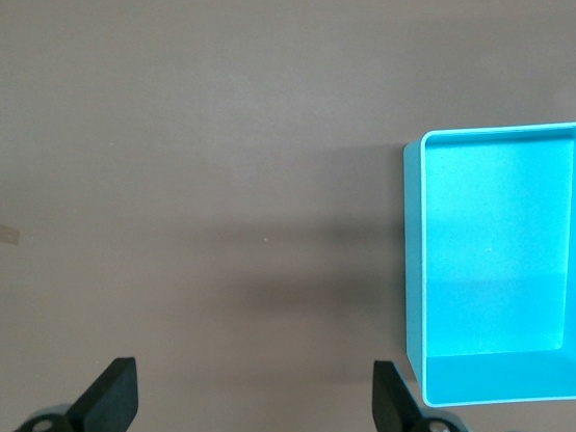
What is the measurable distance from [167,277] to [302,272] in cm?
18.6

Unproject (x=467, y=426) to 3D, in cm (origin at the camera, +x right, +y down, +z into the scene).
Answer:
(26.5, 31.1, 58.3)

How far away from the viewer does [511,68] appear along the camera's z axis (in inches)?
20.29

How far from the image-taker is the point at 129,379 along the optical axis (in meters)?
0.143

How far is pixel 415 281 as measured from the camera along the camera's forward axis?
49.2cm

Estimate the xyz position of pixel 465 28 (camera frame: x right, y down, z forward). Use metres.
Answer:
(0.223, -0.236, 0.509)

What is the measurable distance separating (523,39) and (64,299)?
70.3 centimetres

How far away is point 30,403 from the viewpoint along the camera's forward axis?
1.910ft

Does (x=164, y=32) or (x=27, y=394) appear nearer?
(x=164, y=32)

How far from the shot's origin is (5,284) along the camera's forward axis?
55.7cm

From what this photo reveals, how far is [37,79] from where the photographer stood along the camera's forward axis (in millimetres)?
520

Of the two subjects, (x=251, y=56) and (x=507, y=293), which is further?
(x=507, y=293)

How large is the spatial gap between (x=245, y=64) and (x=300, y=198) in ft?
0.610

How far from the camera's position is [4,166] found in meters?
0.535

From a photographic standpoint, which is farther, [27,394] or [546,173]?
[27,394]

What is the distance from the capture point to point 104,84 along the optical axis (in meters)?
0.520

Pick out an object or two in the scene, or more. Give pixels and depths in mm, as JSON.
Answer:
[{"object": "turquoise bin", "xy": [414, 265], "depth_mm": 494}]

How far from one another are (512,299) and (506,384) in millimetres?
121
